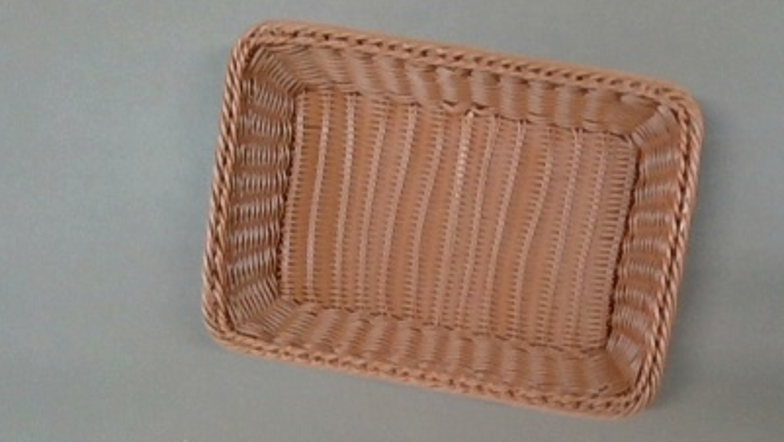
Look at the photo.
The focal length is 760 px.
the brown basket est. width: 24.5 cm
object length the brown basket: 34.6 cm
